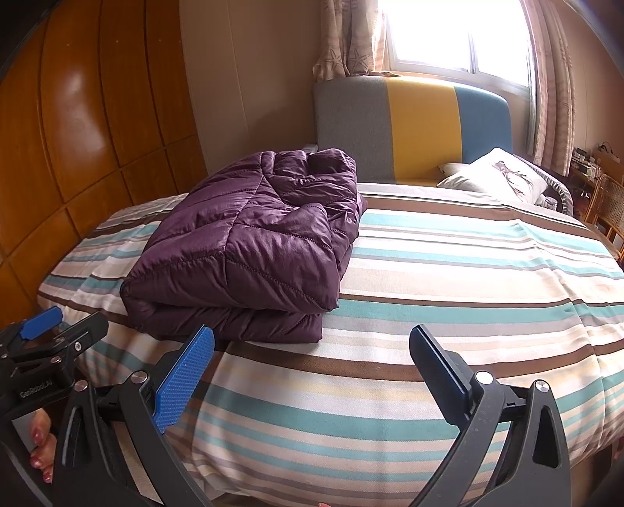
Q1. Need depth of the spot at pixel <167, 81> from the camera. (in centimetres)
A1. 99.7 centimetres.

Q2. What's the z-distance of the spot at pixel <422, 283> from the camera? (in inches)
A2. 10.6 inches.

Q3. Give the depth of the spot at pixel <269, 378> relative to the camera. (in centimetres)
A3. 20.3 centimetres.

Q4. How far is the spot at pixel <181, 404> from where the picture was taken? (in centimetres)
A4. 7.3 centimetres.

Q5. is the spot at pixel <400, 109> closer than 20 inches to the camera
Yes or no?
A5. No.

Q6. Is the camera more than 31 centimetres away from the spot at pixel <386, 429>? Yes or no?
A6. No.

